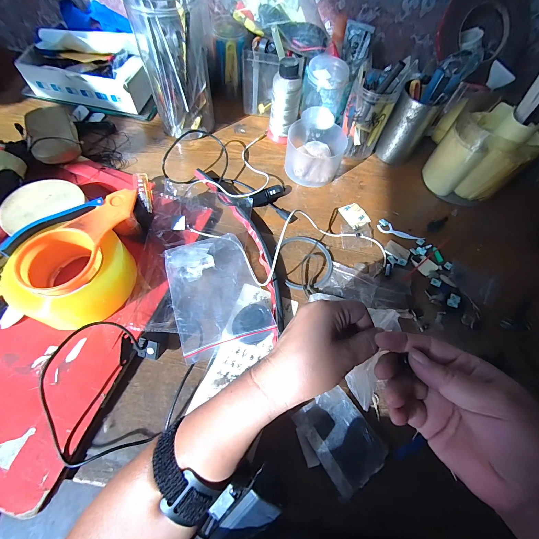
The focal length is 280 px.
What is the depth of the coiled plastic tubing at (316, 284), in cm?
39.5
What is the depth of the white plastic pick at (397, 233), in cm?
43.4
